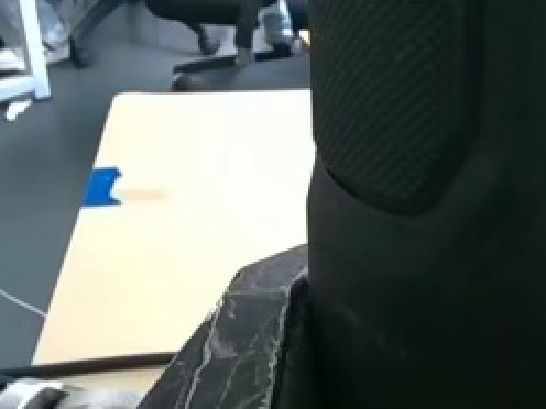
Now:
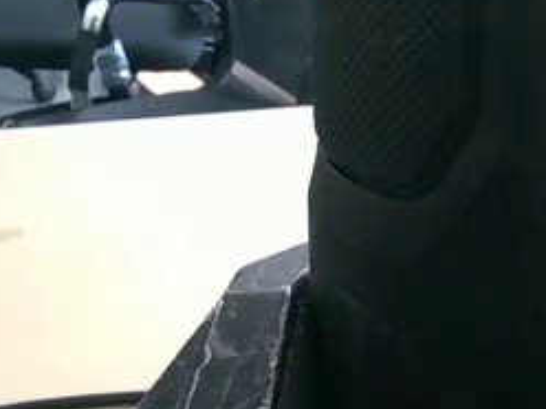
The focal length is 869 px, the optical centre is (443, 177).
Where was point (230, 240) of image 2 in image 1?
hidden
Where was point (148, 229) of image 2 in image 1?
[283, 200]
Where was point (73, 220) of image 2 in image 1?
[217, 186]
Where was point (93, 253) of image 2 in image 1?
[232, 219]
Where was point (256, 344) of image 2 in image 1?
on the gripper
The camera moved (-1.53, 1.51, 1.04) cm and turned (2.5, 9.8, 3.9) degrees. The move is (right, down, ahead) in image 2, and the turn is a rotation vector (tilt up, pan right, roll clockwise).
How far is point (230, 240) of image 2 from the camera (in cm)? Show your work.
Same point in image 1: hidden, so can't triangulate
Estimated depth ≈ 45.7 cm
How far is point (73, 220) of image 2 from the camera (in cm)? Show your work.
Same point in image 1: (217, 186)
Lens distortion: small
Without the rotation = (217, 186) rotated by (-2.5, -9.8, -3.9) degrees = (51, 247)
Parallax in y = 247 - 220 = 27 px
Pixels from centre = 247 - 177 = 70 px
Depth = (focal length * move down - pixels from centre * move ahead) / parallax = (869 * 1.51 - 70 * 1.04) / 27 = (1312.19 - 72.8) / 27 = 1239.39 / 27 = 45.9 cm
